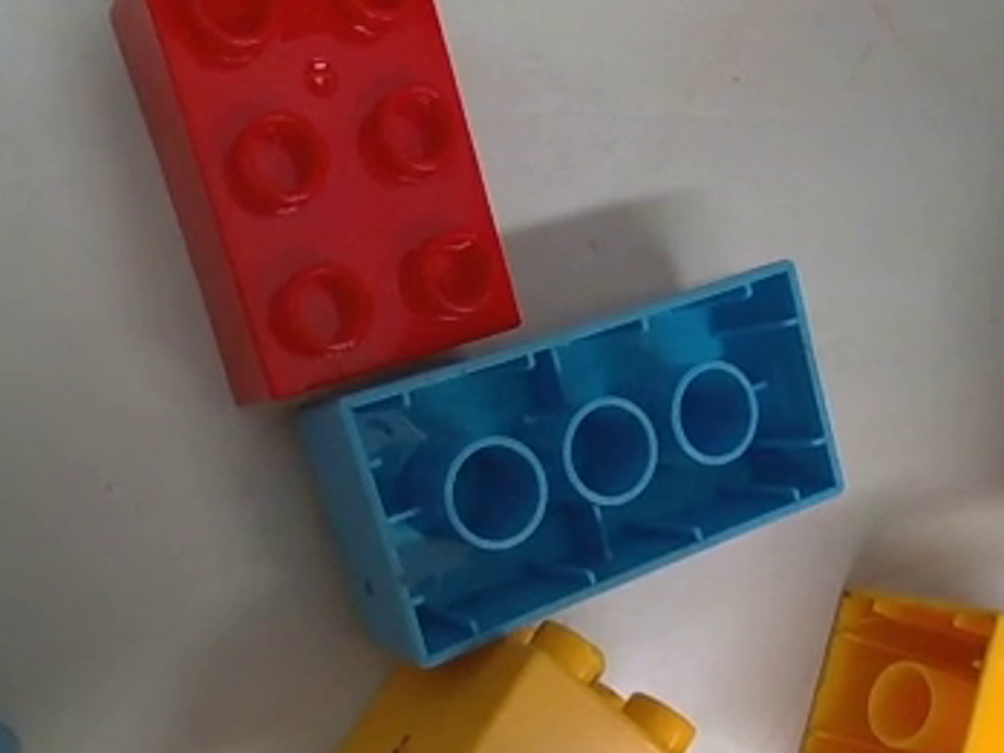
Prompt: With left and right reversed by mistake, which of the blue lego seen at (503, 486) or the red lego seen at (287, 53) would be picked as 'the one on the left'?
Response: the blue lego

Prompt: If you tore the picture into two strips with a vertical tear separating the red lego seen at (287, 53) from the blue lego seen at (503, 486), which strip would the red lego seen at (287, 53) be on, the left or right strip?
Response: left

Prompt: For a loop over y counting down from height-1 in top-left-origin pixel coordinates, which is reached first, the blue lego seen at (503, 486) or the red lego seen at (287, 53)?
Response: the blue lego

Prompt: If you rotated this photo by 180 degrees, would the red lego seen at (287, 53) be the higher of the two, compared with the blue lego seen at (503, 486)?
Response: no

